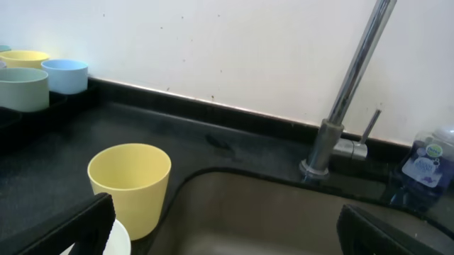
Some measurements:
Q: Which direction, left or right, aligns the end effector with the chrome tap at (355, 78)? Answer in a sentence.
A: Compared with the jaws, the chrome tap at (355, 78) is off to the right.
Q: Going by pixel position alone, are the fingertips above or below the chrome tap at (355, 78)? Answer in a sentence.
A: In the photo, the fingertips are below the chrome tap at (355, 78).
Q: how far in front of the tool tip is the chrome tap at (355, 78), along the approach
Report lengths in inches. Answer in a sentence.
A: Only counting the approach direction, the chrome tap at (355, 78) is forward of the fingertip plane by 10.4 inches.
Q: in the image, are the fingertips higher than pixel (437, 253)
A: Yes.
